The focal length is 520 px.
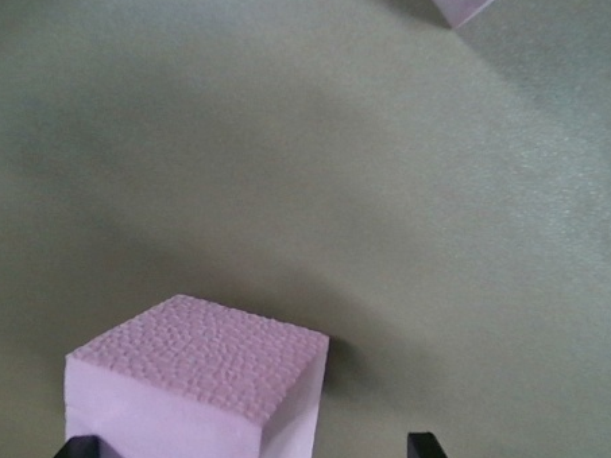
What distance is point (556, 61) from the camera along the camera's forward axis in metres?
0.166

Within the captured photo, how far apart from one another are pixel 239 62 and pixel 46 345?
13.2cm

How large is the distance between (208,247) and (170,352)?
0.048m

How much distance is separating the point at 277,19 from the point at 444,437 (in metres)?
0.159

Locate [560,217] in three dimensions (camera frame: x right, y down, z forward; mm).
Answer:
(84, -4, 174)

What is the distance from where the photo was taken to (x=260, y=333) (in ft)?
0.562

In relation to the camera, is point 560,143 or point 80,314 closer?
point 560,143

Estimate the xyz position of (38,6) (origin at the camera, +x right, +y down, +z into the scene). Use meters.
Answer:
(-0.092, -0.077, 0.178)

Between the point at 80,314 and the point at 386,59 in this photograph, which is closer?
the point at 386,59

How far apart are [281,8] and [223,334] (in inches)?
4.21

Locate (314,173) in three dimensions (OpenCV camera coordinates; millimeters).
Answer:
(3, -19, 179)

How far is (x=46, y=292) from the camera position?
19.6 centimetres

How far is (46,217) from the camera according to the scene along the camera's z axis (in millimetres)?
191

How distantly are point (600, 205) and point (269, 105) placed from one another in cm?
11.3

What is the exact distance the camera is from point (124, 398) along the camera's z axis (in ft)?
0.441

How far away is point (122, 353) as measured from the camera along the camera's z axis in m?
0.144

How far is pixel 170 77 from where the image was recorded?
17.8cm

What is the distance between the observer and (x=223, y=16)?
173 mm

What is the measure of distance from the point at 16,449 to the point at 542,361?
0.212 metres

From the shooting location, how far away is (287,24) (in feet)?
0.562
